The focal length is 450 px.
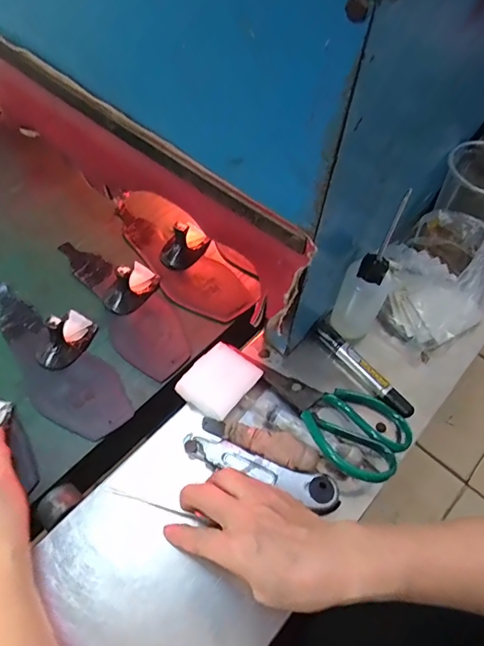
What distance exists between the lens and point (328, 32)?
239 millimetres

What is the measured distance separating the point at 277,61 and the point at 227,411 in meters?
0.302

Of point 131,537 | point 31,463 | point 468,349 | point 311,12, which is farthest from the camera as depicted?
point 468,349

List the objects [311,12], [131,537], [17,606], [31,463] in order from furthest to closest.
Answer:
[31,463]
[131,537]
[17,606]
[311,12]

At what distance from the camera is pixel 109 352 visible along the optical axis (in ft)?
1.709

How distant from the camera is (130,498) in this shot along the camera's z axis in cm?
41.6

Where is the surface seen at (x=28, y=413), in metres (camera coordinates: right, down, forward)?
(-0.222, 0.095, 0.475)

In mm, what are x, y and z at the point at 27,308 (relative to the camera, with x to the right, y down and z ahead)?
(-256, -17, 543)

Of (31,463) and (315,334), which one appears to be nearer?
(31,463)

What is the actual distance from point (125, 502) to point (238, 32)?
1.261 ft

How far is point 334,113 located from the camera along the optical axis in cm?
27.1

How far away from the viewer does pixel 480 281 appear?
501mm

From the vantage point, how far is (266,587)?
0.331 meters

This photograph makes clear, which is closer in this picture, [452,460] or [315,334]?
[315,334]

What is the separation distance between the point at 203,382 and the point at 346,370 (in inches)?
6.30

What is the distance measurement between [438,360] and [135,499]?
0.351 m

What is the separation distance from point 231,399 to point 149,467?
0.334 ft

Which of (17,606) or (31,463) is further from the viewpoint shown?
(31,463)

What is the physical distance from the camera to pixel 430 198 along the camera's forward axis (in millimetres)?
557

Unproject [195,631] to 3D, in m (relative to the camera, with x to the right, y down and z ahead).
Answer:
(-0.037, 0.250, 0.367)

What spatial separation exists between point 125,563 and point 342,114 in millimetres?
387

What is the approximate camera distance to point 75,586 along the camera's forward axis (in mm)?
382

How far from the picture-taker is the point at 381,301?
0.538m
